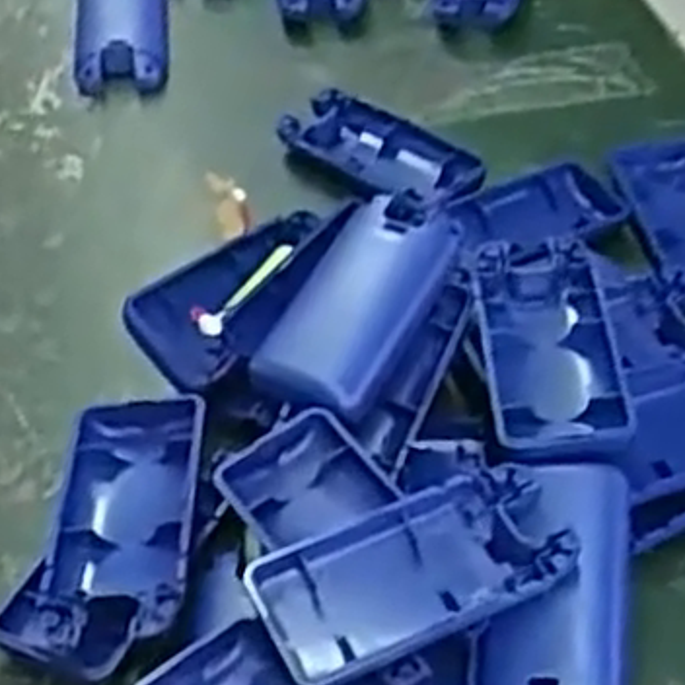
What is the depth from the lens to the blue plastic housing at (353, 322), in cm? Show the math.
Edge pixels: (420, 202), (298, 403)
Physical span across the line of sight ≈ 8.2 cm
Apparent span = √((420 - 298)² + (403 - 202)²) = 235 px
Focal length ≈ 1310 px
Depth = focal length · physical span / apparent span = 1310 · 8.2 / 235 = 45.7 cm
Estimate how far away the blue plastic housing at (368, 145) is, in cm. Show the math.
Edge pixels: (289, 115), (458, 199)
Physical span across the line of sight ≈ 8.2 cm
Apparent span = √((458 - 289)² + (199 - 115)²) = 189 px
Depth = focal length · physical span / apparent span = 1310 · 8.2 / 189 = 56.8 cm
